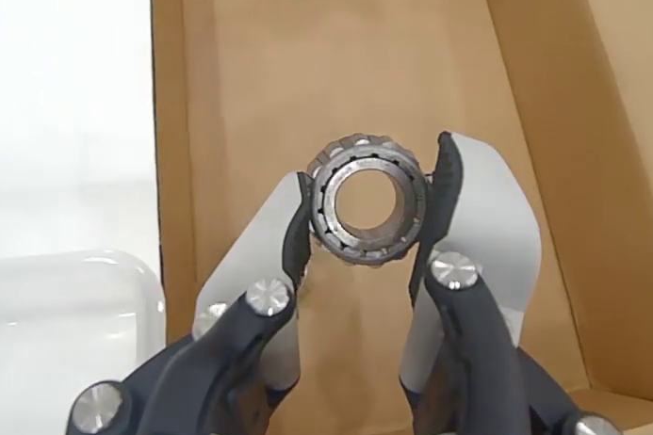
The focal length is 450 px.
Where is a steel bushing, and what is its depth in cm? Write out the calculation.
Pixel: (362, 152)
Edge pixels: (367, 135), (367, 265)
Apparent size = 265 - 135 = 130 px
True size ≈ 3.5 cm
Depth = focal length * true size / apparent size = 450 * 3.5 / 130 = 12.1 cm
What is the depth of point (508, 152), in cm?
26.5
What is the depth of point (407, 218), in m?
0.122
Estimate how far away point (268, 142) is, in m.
0.251
